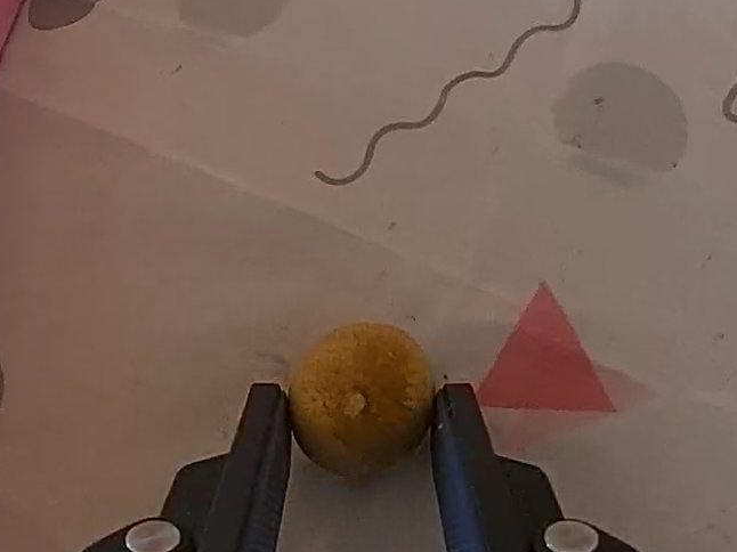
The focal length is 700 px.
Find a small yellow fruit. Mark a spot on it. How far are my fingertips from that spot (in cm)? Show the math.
Where the fingertips would meet: at (365, 411), depth ≈ 12.9 cm
Small yellow fruit: at (358, 391), depth ≈ 11.1 cm
Ahead = object depth − fingertip depth = 11.1 − 12.9 = -1.8 cm
Right of the fingertips ≈ -0.1 cm
Down from the fingertips ≈ -0.8 cm
Straight-line distance = √(ahead² + right² + down²) = √((-1.8)² + (-0.1)² + (-0.8)²) = 2.0 cm
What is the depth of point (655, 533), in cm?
11.0
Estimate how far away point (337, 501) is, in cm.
12.1
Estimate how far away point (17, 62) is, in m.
0.183
